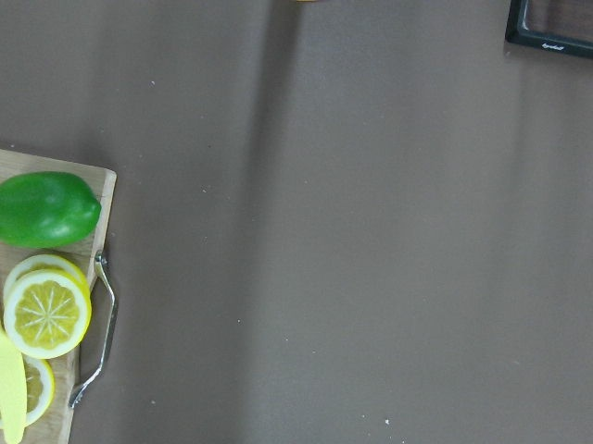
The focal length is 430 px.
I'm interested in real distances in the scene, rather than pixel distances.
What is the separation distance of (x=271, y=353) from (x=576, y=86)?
0.313m

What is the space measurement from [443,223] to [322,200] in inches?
3.70

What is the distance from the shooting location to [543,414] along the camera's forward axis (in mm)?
327

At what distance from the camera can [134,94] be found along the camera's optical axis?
1.073ft

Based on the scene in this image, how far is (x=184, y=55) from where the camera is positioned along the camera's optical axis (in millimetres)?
328

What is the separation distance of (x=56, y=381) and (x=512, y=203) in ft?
1.192

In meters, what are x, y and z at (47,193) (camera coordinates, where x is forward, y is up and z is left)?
(0.267, 0.017, 0.156)

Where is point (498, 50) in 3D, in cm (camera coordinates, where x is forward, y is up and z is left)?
(33.1, 13.2, -15.5)

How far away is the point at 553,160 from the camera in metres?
0.330

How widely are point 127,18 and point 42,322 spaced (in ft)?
0.760

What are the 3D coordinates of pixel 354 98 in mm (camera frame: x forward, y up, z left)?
(329, 94, -44)

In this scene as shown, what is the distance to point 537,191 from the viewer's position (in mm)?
330

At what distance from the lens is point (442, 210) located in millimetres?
329

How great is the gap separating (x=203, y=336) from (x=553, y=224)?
282mm

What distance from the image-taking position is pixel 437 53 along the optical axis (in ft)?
1.084

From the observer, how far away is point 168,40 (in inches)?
12.92

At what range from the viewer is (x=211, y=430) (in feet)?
1.064

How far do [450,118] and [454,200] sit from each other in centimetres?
6.3
